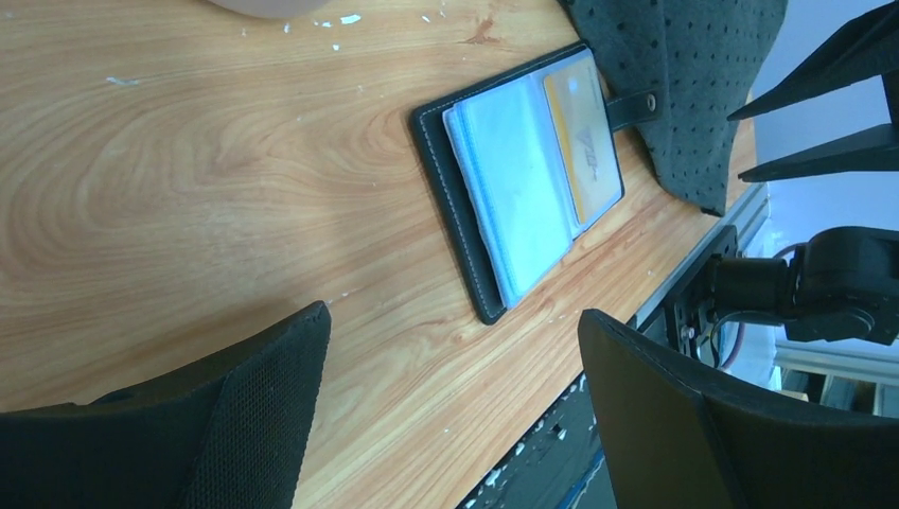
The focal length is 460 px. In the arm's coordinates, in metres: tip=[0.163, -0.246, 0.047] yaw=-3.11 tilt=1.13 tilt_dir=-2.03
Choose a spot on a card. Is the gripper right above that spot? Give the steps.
Card: at (573, 89)
Where the gripper would land: (380, 308)
Error right in the image: about 0.116 m
Error up in the image: about 0.119 m
Image right, in the arm's axes = (cos(yaw), sin(yaw)) = (cos(-3.11), sin(-3.11)) = (-1.000, -0.032)
Image up, in the arm's axes = (-sin(yaw), cos(yaw)) = (0.032, -1.000)
Move = error right * image right + error up * image up = 0.116 * (-1.000, -0.032) + 0.119 * (0.032, -1.000) = (-0.112, -0.123) m
Goal = tip + move = (0.163, -0.246) + (-0.112, -0.123) = (0.051, -0.369) m
Distance to move = sqrt((-0.112)^2 + (-0.123)^2) = 0.166 m
Lined up (within 0.02 m)? 0.166 >= 0.02, so no
